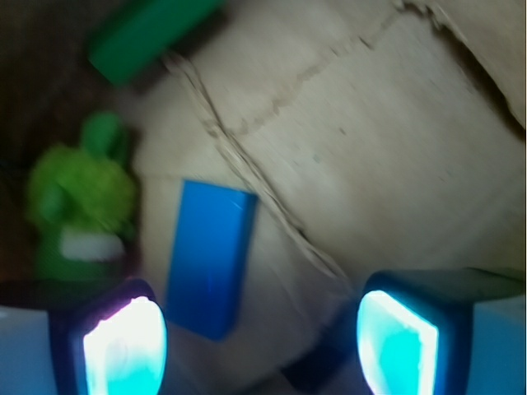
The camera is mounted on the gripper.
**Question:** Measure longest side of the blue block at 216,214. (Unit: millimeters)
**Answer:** 65

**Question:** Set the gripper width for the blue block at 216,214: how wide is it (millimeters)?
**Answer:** 32

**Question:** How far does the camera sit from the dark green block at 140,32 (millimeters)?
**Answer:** 110

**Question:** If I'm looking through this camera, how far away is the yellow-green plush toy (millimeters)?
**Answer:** 108

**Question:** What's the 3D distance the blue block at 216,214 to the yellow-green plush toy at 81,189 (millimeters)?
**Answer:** 56

